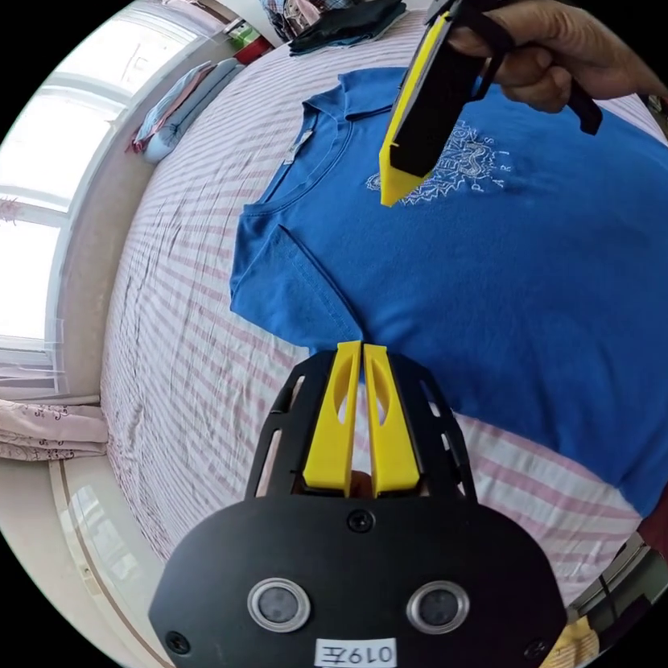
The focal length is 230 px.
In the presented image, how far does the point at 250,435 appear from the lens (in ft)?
1.906

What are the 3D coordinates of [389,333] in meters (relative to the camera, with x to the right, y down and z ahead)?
(0.098, -0.001, 0.396)

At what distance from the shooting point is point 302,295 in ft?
1.571

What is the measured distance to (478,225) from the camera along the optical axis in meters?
0.323

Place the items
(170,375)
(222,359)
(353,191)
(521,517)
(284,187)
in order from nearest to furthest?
(521,517), (353,191), (284,187), (222,359), (170,375)

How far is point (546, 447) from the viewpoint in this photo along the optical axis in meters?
0.245

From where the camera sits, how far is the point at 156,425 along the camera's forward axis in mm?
937

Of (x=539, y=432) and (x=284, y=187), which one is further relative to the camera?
(x=284, y=187)

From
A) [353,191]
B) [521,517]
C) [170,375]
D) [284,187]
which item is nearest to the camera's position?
[521,517]

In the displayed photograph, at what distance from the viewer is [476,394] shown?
0.317 m

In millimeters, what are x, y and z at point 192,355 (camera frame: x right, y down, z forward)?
(-528, 73, 756)

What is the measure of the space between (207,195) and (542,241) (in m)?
1.173

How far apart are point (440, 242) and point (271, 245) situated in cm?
39.5

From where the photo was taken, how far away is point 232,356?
0.642 metres

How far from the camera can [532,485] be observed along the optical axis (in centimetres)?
24.4

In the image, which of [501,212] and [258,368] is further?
[258,368]

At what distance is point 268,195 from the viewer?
1.966 ft

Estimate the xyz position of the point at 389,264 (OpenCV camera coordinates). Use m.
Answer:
(0.103, -0.130, 0.404)

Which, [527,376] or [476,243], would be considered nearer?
[527,376]

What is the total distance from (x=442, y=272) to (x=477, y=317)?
0.098 m

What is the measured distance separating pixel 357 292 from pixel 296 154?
509 millimetres

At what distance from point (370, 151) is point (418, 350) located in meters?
0.482

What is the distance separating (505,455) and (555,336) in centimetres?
21.7
